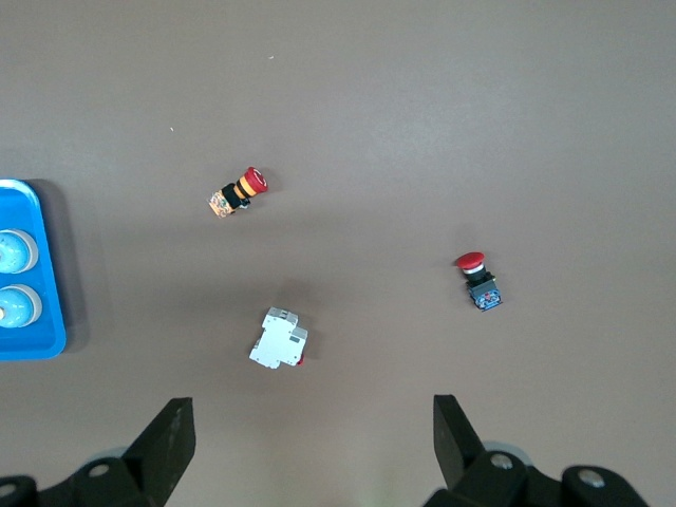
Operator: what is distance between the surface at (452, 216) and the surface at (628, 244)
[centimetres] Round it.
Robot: 25 centimetres
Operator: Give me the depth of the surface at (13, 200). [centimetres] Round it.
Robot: 58 centimetres
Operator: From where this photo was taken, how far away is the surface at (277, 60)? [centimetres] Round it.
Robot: 54 centimetres
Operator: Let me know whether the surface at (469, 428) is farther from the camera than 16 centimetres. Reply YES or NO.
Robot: NO
